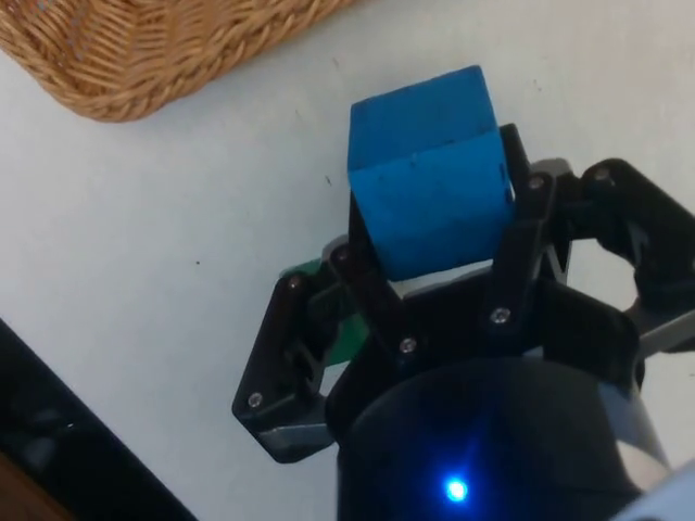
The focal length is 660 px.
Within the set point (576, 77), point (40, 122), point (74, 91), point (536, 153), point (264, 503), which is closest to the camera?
point (74, 91)

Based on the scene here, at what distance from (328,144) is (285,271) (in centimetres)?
10.1

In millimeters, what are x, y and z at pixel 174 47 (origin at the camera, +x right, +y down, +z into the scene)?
(-82, -105, 309)

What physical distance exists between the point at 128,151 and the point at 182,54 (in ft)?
0.374

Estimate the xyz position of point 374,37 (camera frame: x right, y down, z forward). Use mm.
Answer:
(12, -119, 337)

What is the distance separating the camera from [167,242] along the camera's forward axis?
43.5 cm

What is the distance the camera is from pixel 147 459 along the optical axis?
23.06 inches

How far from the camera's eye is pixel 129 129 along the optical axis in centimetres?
38.8

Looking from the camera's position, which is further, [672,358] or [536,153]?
[672,358]

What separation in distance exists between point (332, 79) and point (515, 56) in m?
0.094

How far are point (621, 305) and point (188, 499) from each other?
1.384 ft

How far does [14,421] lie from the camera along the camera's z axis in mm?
1687

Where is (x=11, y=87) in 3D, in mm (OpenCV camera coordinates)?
(-193, -106, 381)

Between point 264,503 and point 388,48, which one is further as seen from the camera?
point 264,503

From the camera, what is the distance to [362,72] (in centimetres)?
34.9

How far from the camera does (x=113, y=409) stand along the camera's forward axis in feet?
1.801

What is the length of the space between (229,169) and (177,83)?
0.096 metres

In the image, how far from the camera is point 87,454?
167.8cm

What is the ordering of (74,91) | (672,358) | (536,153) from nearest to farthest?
(74,91)
(536,153)
(672,358)

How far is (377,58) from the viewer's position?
343mm

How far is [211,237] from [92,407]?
0.220 metres

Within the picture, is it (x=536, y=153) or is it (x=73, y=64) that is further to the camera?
(x=536, y=153)

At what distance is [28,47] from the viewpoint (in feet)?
0.979
